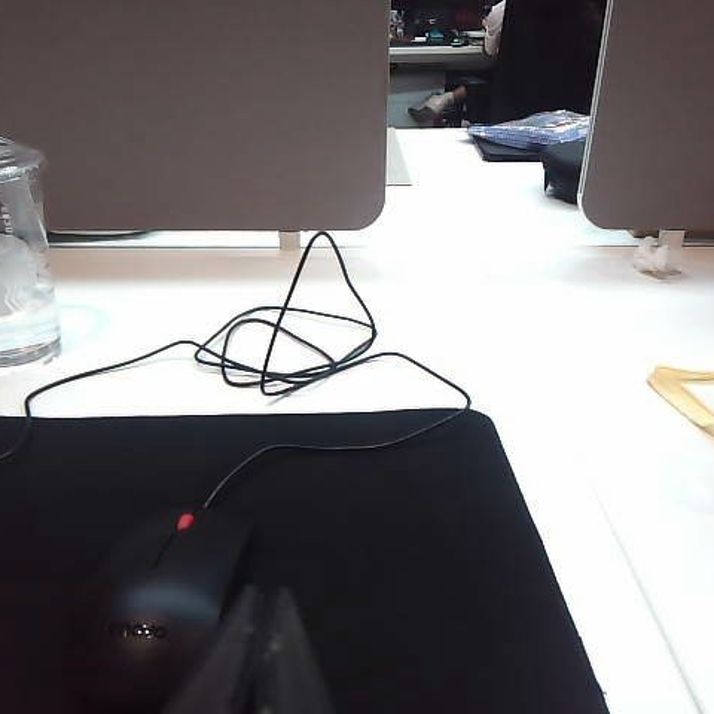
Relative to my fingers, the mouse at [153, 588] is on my left.
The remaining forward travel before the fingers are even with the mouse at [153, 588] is twelve centimetres.
